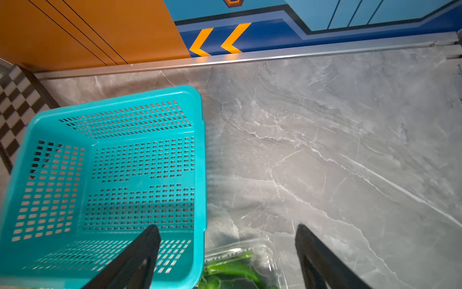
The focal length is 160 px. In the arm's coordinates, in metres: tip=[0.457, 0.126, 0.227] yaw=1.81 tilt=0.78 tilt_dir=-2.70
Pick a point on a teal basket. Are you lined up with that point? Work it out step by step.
Teal basket: at (108, 175)
Going straight down, the gripper lands at: (250, 207)
Gap right in the picture ≈ -0.318 m
Gap up in the picture ≈ 0.059 m
Picture right, in the arm's axes = (cos(yaw), sin(yaw)) = (cos(1.81), sin(1.81)) = (-0.237, 0.972)
Picture up, in the arm's axes = (-sin(yaw), cos(yaw)) = (-0.972, -0.237)
Move = gap right · picture right + gap up · picture up = -0.318 · (-0.237, 0.972) + 0.059 · (-0.972, -0.237) = (0.018, -0.323) m
Goal = tip + move = (0.457, 0.126) + (0.018, -0.323) = (0.475, -0.197) m
Length of the move = √(0.018² + (-0.323)²) = 0.324 m
Lined up (within 0.02 m)? 0.324 ≥ 0.02, so no
